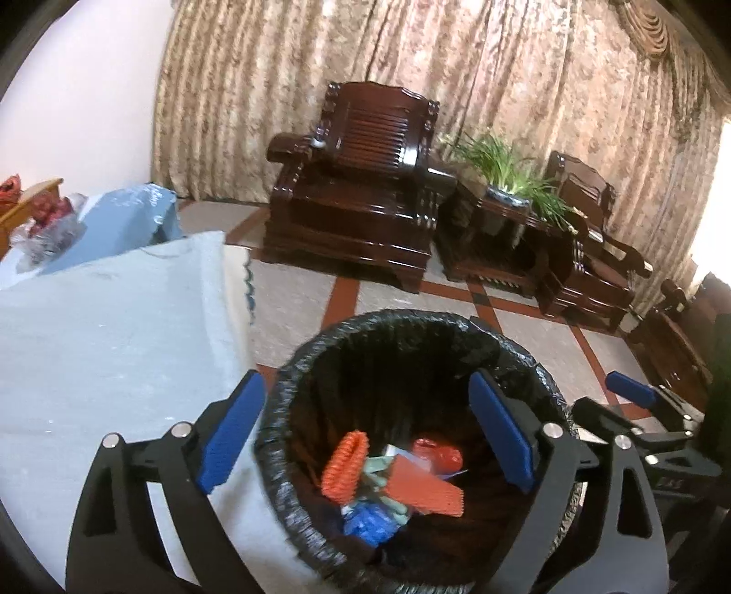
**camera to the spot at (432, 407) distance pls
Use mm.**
396 mm.

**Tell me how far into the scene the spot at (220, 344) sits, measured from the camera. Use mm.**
260 mm.

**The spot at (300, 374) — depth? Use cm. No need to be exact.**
25 cm.

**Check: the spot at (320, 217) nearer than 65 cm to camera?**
No.

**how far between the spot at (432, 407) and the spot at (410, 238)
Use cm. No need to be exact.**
94 cm.

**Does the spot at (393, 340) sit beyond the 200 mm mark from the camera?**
Yes.

